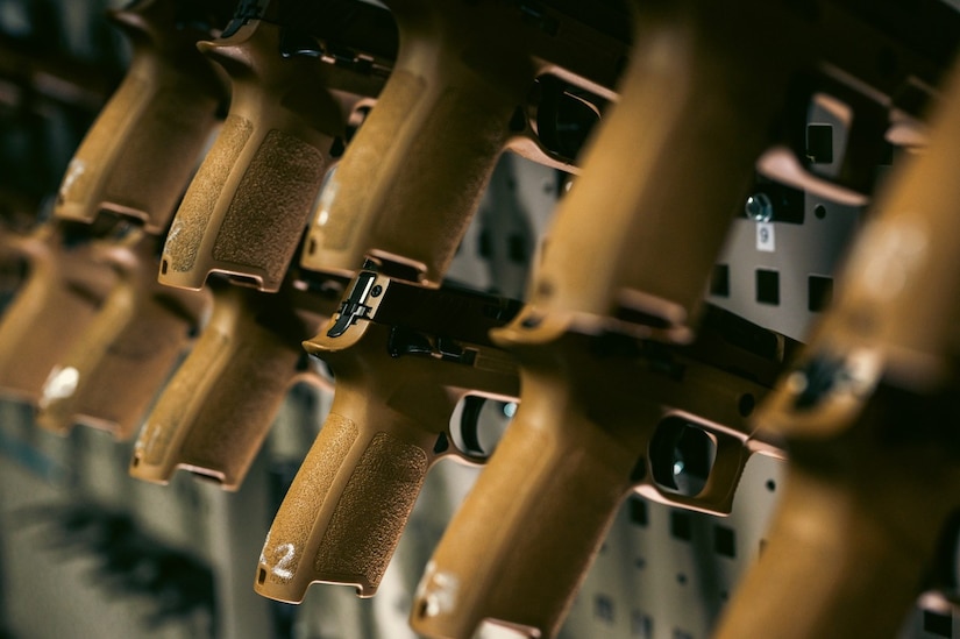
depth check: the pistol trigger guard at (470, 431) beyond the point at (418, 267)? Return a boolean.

True

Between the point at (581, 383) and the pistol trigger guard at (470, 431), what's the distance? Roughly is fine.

They're about 13 cm apart.

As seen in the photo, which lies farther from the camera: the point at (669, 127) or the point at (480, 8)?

the point at (480, 8)

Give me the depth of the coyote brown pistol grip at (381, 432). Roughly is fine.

About 57 cm.

